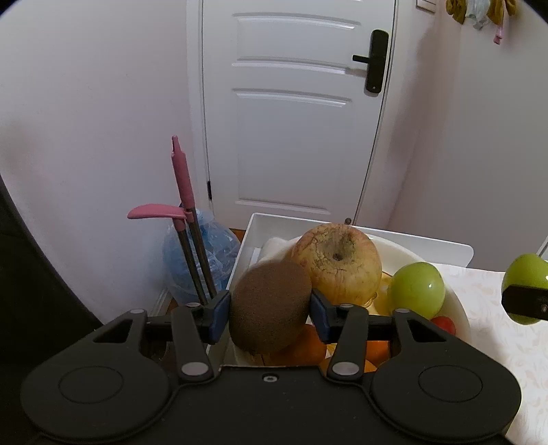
Operator: 80 millimetres: is the kiwi @ <271, 297> wider than that? Answer yes or no.
Robot: No
Operator: Between the large brownish fruit @ <339, 257> and the kiwi @ <271, 297>, which is further from where the shot was taken?
Robot: The large brownish fruit
